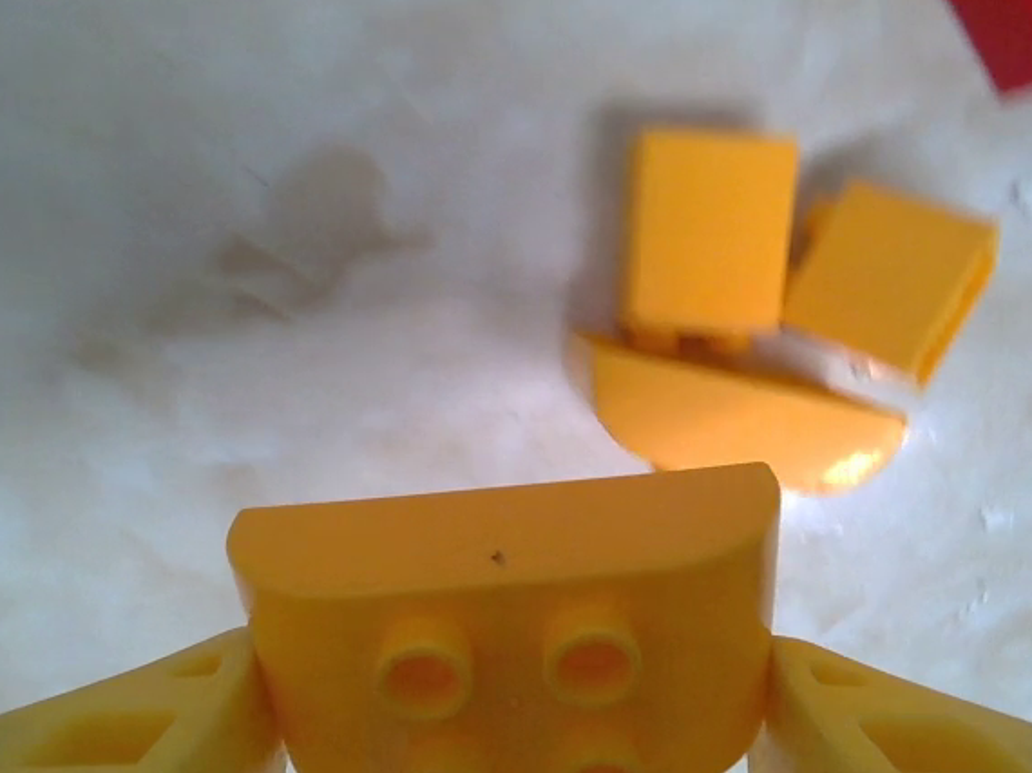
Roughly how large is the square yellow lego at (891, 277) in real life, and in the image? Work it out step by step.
Actual size ≈ 3.1 cm
Edge pixels: (858, 351), (926, 201)
Apparent size = √((926 − 858)² + (351 − 201)²) = 165 px
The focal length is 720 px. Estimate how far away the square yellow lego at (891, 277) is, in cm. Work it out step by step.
Distance from the camera = focal length × actual size / apparent size = 720 × 3.1 / 165 = 13.5 cm
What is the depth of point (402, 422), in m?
0.160
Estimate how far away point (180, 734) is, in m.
0.066
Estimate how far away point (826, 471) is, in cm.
13.7
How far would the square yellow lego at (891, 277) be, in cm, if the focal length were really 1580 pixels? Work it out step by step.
Distance from the camera = focal length × actual size / apparent size = 1580 × 3.1 / 165 = 29.7 cm
